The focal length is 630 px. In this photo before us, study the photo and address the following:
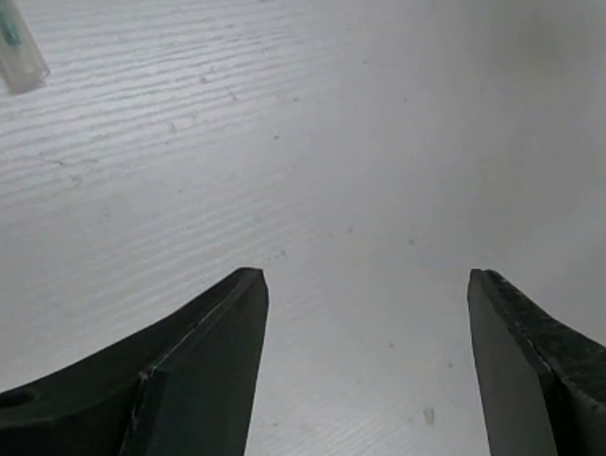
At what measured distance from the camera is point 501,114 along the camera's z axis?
1.123ft

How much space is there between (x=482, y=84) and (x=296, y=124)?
12.1 centimetres

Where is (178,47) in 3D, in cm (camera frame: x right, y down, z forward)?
(-5.1, -7.5, 26.5)

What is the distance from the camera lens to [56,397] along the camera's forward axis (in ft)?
0.262

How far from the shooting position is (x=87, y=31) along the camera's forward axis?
0.251m

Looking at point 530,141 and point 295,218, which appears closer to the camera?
point 295,218

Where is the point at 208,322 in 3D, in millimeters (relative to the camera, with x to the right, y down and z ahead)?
(-16, 16, 110)

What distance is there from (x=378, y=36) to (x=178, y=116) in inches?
4.45

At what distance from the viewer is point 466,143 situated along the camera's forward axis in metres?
0.328

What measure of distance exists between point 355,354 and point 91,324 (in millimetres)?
111

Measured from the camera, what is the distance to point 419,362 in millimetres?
297

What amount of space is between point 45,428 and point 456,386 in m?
0.269

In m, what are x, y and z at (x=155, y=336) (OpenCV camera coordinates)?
(-0.023, 0.017, 0.104)

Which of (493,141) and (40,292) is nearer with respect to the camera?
(40,292)

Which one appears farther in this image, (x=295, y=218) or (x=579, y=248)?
(x=579, y=248)

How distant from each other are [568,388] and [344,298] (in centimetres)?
21.1

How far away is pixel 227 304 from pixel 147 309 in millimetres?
135

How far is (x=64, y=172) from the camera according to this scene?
0.790 feet

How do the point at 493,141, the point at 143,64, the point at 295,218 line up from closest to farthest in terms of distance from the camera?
the point at 143,64
the point at 295,218
the point at 493,141

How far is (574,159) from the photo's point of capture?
0.366m

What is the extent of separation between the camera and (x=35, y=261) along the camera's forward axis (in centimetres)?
23.3

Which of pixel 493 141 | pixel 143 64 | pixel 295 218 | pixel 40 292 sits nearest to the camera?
pixel 40 292

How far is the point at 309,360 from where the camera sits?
27.2cm
